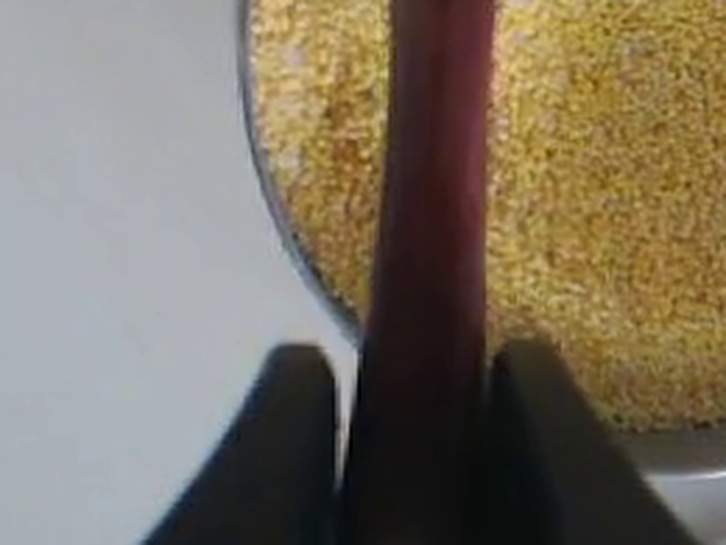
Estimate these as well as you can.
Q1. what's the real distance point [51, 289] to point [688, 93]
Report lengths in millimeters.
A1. 131 mm

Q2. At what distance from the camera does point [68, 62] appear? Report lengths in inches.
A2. 10.3 in

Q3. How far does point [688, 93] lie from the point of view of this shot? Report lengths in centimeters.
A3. 23.1 cm

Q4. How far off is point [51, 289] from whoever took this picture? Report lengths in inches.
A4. 11.0 in

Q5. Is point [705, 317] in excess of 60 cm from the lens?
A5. no

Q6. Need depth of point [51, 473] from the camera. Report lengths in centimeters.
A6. 29.5 cm

